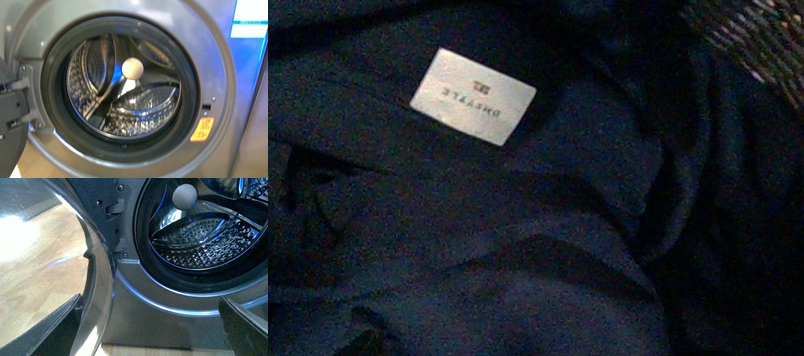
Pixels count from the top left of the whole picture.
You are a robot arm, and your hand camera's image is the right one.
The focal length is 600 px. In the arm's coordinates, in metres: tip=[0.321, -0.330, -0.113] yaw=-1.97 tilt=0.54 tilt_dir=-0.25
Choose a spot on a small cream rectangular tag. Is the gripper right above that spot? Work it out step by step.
Small cream rectangular tag: pixel (473, 94)
Where the gripper would land: (614, 276)
Gap right in the image ≈ -0.050 m
Gap up in the image ≈ 0.064 m
Image right, in the arm's axes = (cos(yaw), sin(yaw)) = (cos(-1.97), sin(-1.97)) = (-0.389, -0.921)
Image up, in the arm's axes = (-sin(yaw), cos(yaw)) = (0.921, -0.389)
Move = gap right * image right + gap up * image up = -0.050 * (-0.389, -0.921) + 0.064 * (0.921, -0.389) = (0.078, 0.021) m
Goal = tip + move = (0.321, -0.330) + (0.078, 0.021) = (0.399, -0.309) m
Length of the move = sqrt(0.078^2 + 0.021^2) = 0.081 m
Lined up (within 0.02 m)? 0.081 >= 0.02, so no
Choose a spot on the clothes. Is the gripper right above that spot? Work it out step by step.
Clothes: pixel (534, 293)
Where the gripper would land: (614, 276)
Gap right in the image ≈ -0.027 m
Gap up in the image ≈ -0.005 m
Image right, in the arm's axes = (cos(yaw), sin(yaw)) = (cos(-1.97), sin(-1.97)) = (-0.389, -0.921)
Image up, in the arm's axes = (-sin(yaw), cos(yaw)) = (0.921, -0.389)
Move = gap right * image right + gap up * image up = -0.027 * (-0.389, -0.921) + (-0.005) * (0.921, -0.389) = (0.006, 0.027) m
Goal = tip + move = (0.321, -0.330) + (0.006, 0.027) = (0.327, -0.303) m
Length of the move = sqrt(0.006^2 + 0.027^2) = 0.028 m
Lined up (within 0.02 m)? 0.028 >= 0.02, so no
